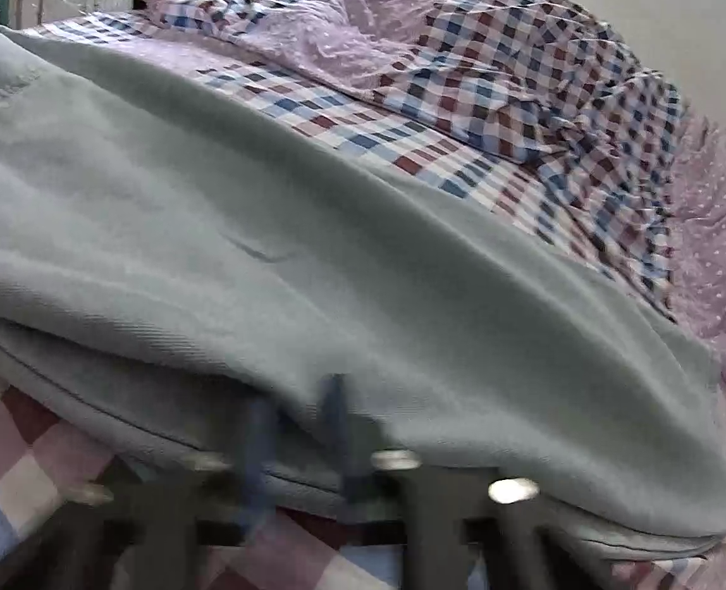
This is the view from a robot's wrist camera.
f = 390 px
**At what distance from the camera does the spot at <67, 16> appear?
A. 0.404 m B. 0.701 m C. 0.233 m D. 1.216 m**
B

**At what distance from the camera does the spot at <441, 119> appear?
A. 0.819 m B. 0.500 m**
B

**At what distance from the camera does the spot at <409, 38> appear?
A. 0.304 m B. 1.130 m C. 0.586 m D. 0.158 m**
C

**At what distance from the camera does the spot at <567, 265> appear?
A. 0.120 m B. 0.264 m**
B

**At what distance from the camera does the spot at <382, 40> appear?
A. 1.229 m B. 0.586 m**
B

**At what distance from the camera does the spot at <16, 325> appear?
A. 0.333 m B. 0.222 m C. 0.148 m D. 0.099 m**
D

